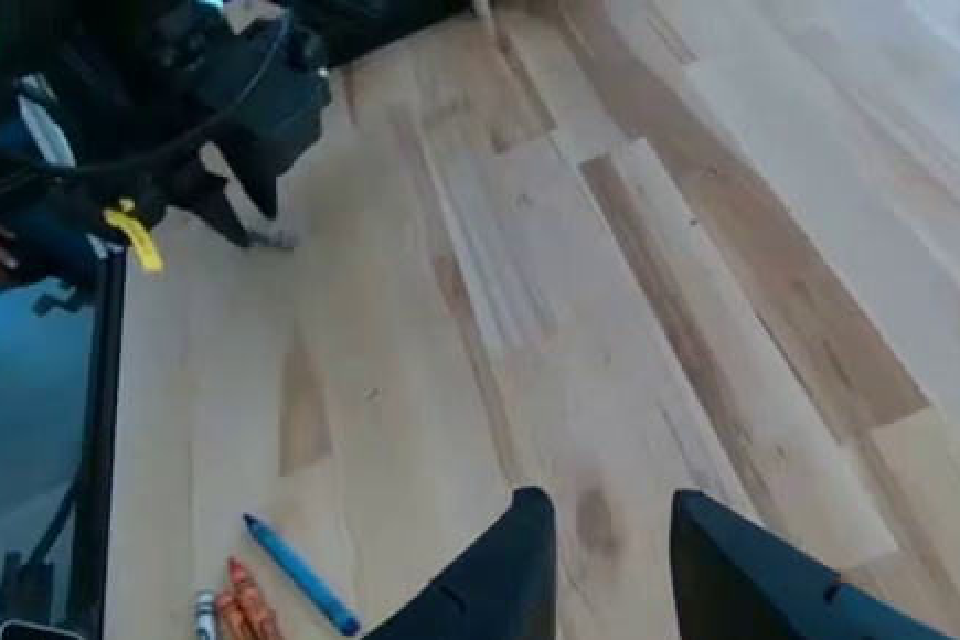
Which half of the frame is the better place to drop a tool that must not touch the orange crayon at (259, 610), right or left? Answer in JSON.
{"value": "right"}
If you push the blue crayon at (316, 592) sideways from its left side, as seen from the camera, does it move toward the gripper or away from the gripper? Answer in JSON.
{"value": "toward the gripper"}
